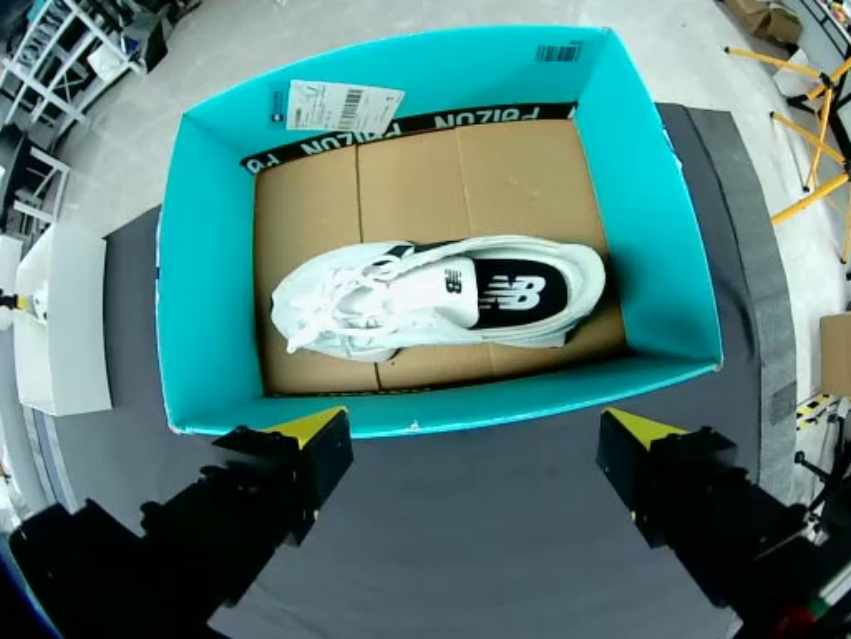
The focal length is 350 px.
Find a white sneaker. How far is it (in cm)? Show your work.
Position in the image: (360, 301)
Edge pixels: (433, 244), (442, 344)
Span in pixels = √((442 − 433)² + (344 − 244)²) = 100 px
Actual span ≈ 7.3 cm
Depth = focal length × actual span ÷ span in pixels = 350 × 7.3 ÷ 100 = 25.6 cm
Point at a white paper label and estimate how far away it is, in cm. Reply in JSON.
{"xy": [320, 103], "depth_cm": 27.2}
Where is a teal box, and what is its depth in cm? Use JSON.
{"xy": [501, 65], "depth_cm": 26.7}
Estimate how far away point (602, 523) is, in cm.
30.9
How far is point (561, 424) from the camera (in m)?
0.33
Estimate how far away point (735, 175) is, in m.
0.37
